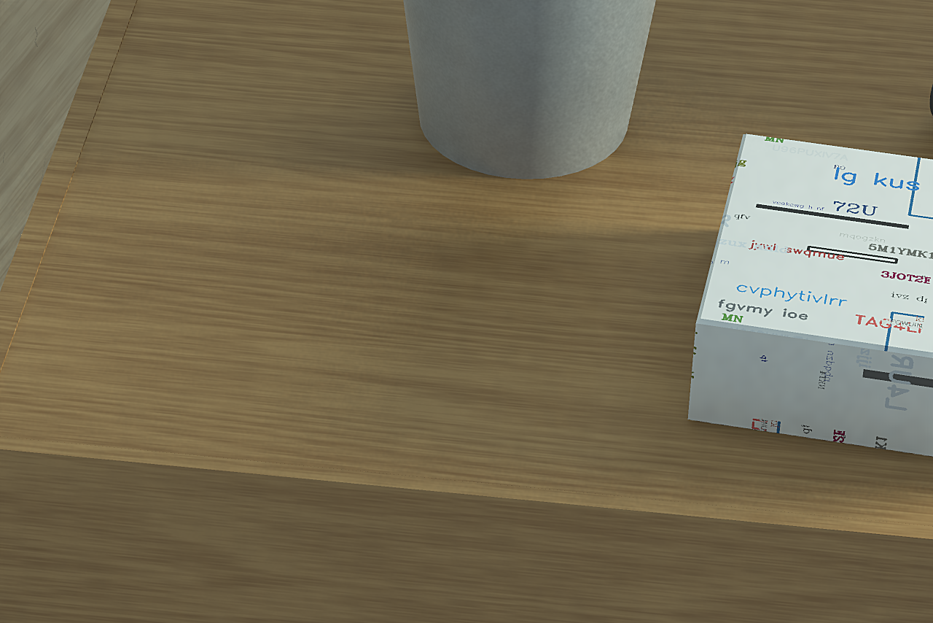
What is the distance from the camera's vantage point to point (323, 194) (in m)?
0.75

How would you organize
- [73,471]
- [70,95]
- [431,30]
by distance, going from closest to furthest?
[73,471], [431,30], [70,95]

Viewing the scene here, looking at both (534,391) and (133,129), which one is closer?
(534,391)

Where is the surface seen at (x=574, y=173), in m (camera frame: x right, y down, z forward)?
(0.025, -0.032, 0.759)

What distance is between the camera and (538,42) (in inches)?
28.64

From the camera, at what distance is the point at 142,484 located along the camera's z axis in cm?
67.8

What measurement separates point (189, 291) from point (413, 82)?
96mm

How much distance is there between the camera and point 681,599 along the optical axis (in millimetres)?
680

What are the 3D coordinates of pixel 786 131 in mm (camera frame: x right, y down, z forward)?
(76, -42, 774)

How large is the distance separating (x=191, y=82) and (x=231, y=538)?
0.472 ft

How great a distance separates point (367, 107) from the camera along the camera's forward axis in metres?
0.78

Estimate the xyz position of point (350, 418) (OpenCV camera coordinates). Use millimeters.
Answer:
(-24, 22, 688)

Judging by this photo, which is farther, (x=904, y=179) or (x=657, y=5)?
(x=657, y=5)

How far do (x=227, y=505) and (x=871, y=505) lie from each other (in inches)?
5.22

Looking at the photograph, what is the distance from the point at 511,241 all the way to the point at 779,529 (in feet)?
0.35

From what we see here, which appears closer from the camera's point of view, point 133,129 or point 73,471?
point 73,471

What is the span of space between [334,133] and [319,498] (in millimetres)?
124

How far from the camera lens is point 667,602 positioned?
68.1 cm

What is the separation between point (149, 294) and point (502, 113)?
0.299ft

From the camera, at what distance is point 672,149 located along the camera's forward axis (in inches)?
30.21

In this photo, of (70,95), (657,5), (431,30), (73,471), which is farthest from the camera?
(70,95)

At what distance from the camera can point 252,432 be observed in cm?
68.3

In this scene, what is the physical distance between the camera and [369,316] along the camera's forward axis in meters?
0.71
